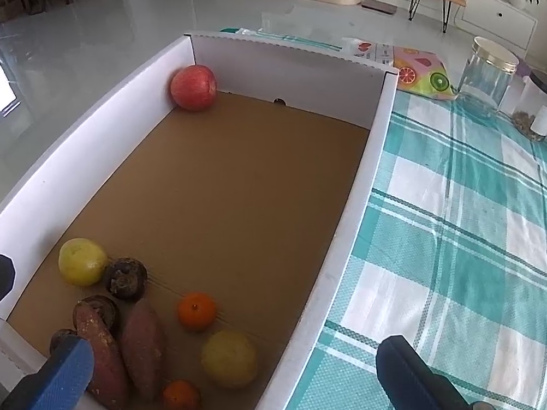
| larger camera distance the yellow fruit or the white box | The white box. |
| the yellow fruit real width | 47 mm. |
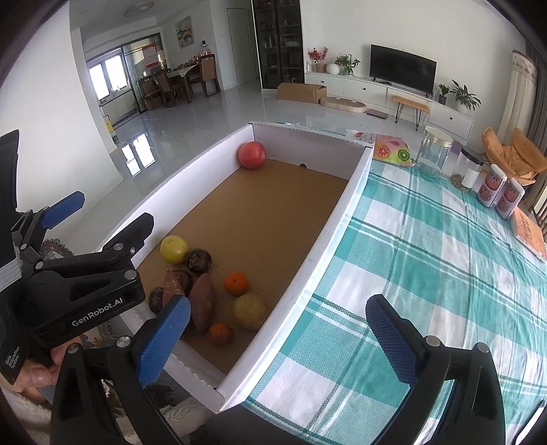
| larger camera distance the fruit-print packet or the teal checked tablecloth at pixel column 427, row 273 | The fruit-print packet. |
